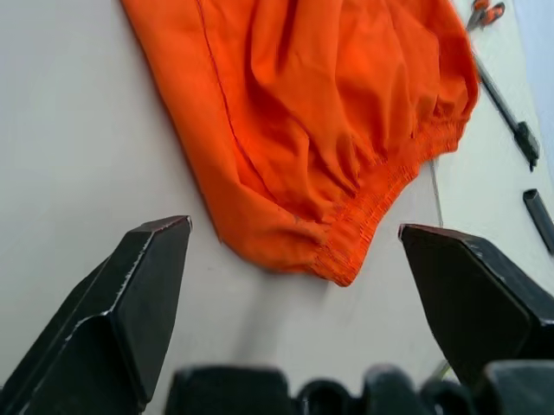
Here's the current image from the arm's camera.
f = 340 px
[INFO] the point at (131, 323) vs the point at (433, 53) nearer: The point at (131, 323).
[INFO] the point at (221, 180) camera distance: 14.7cm.
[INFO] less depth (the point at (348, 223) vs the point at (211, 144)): The point at (211, 144).
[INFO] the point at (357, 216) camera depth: 19.9cm.
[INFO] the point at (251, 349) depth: 16.2cm.
